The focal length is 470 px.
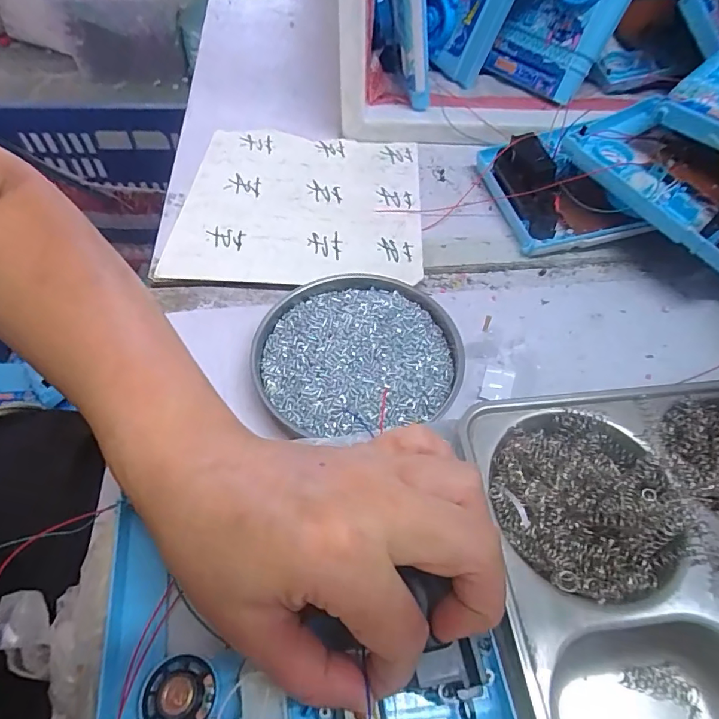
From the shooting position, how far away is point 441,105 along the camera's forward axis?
1.675ft

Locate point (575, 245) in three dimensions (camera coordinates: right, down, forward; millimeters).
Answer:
(177, -93, 389)

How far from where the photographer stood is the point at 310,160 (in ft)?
1.551

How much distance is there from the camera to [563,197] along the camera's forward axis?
1.299 feet

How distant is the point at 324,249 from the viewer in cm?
39.6

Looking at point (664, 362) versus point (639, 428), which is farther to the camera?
point (664, 362)

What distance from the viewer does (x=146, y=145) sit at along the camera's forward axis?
1081 millimetres

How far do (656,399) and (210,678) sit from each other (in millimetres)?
273

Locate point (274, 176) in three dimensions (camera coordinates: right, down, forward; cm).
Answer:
(-8.1, -17.5, 45.3)

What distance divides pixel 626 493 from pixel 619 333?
0.156m

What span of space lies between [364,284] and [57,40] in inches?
95.50

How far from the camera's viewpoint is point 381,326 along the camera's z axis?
0.327 m

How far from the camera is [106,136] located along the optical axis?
1.073 m

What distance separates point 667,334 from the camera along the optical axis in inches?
14.08

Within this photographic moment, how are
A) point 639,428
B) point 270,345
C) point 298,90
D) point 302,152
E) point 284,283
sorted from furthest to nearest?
point 298,90
point 302,152
point 284,283
point 270,345
point 639,428

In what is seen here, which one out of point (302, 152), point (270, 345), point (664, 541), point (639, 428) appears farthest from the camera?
point (302, 152)

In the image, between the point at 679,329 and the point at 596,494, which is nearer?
the point at 596,494

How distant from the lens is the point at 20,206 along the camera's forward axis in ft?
0.841

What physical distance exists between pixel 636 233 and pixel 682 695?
0.323 m

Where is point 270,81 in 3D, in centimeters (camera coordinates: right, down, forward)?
(-11.0, -34.3, 58.5)

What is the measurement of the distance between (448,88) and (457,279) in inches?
10.52

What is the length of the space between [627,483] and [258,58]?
2.109 ft

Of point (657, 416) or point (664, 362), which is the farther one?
point (664, 362)
